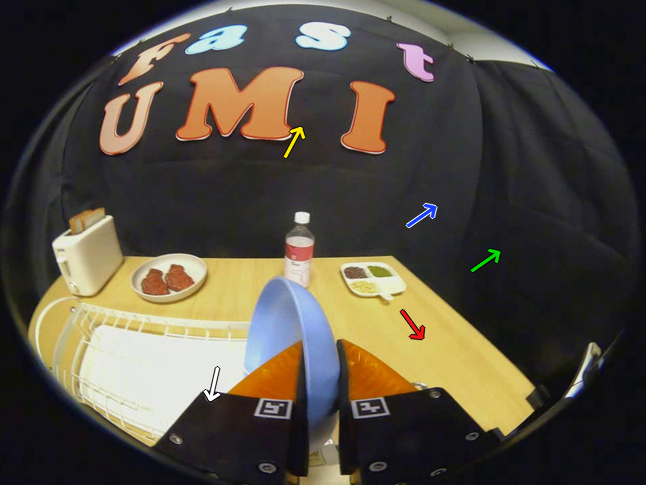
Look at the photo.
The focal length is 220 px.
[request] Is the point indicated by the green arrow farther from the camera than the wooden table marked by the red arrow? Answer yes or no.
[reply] yes
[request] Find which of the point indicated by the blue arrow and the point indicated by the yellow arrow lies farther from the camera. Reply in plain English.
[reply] The point indicated by the blue arrow, by depth.
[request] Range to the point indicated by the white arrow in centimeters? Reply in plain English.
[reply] The depth is 5.6 cm.
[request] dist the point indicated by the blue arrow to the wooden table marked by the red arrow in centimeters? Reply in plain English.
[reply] Somewhere around 54.9 cm.
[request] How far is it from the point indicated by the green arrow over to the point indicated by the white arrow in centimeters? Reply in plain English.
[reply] It comes to 93.2 cm.
